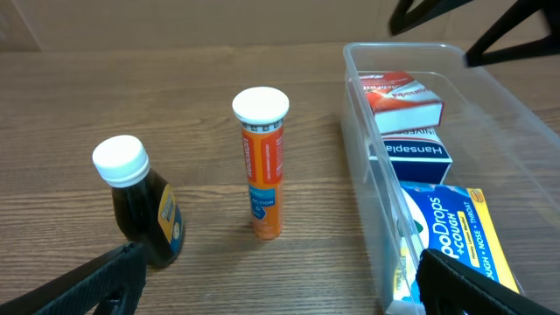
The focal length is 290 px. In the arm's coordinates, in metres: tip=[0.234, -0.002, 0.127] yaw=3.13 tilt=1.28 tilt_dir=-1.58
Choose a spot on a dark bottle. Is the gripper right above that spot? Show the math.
Dark bottle: at (144, 202)
Spot straight below the gripper: below the picture
Error right in the picture ≈ -0.092 m
Error up in the picture ≈ 0.073 m
Picture right, in the arm's axes = (cos(yaw), sin(yaw)) = (cos(3.13), sin(3.13)) = (-1.000, 0.012)
Picture up, in the arm's axes = (-sin(yaw), cos(yaw)) = (-0.012, -1.000)
Move = error right · picture right + error up · picture up = -0.092 · (-1.000, 0.012) + 0.073 · (-0.012, -1.000) = (0.091, -0.074) m
Target = tip + move = (0.234, -0.002) + (0.091, -0.074) = (0.325, -0.076) m
Distance to move = √(0.091² + (-0.074)²) = 0.117 m
Lined up (within 0.02 m)? 0.117 ≥ 0.02, so no
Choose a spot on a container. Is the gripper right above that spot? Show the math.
Container: at (502, 145)
Spot straight below the gripper: below the picture
Error right in the picture ≈ 0.203 m
Error up in the picture ≈ 0.153 m
Picture right, in the arm's axes = (cos(yaw), sin(yaw)) = (cos(3.13), sin(3.13)) = (-1.000, 0.012)
Picture up, in the arm's axes = (-sin(yaw), cos(yaw)) = (-0.012, -1.000)
Move = error right · picture right + error up · picture up = 0.203 · (-1.000, 0.012) + 0.153 · (-0.012, -1.000) = (-0.205, -0.151) m
Target = tip + move = (0.234, -0.002) + (-0.205, -0.151) = (0.029, -0.153) m
Distance to move = √((-0.205)² + (-0.151)²) = 0.255 m
Lined up (within 0.02 m)? 0.255 ≥ 0.02, so no
